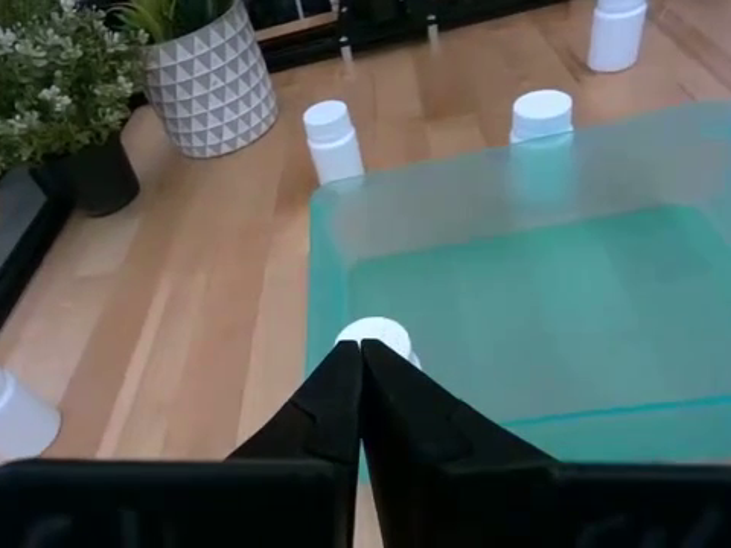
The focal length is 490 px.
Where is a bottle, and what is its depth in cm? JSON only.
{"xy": [606, 60], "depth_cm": 45.3}
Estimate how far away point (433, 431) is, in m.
0.066
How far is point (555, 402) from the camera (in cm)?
25.4
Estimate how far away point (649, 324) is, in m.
0.271
